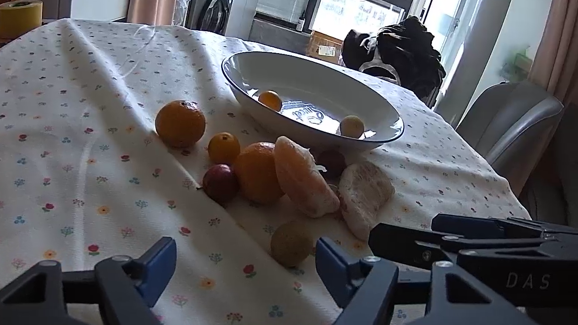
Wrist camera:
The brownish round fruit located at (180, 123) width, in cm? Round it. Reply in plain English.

Measured across, the brownish round fruit located at (180, 123) comes to 4cm.

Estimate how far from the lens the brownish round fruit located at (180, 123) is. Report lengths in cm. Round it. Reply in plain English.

Relative to the camera, the brownish round fruit located at (180, 123) sits at a depth of 25cm.

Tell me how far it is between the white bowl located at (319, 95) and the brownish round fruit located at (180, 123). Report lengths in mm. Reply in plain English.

A string stretched from the white bowl located at (319, 95) to the brownish round fruit located at (180, 123) would measure 219mm.

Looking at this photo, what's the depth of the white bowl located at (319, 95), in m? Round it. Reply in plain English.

The white bowl located at (319, 95) sits 0.41m from the camera.

